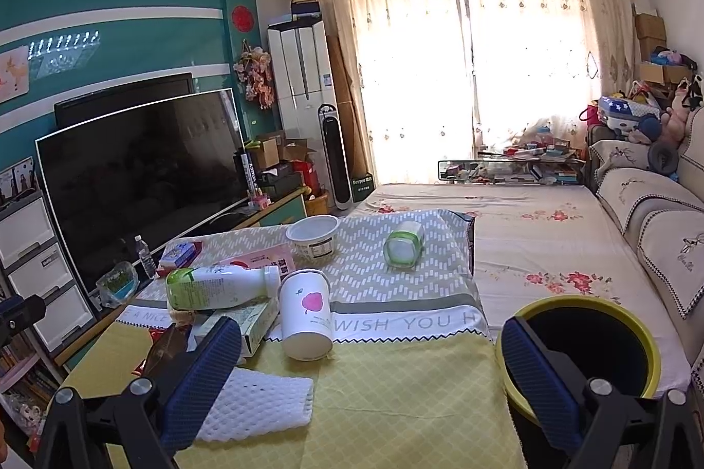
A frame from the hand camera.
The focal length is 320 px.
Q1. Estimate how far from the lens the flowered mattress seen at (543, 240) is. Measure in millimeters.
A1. About 1490 millimeters.

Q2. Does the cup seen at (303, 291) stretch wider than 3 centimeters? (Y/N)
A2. Y

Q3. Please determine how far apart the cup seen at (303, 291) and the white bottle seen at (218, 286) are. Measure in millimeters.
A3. Roughly 114 millimeters in a straight line.

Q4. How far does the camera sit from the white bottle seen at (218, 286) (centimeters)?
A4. Close to 35.6 centimeters.

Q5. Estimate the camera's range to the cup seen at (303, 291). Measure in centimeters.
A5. About 34.4 centimeters from the camera.

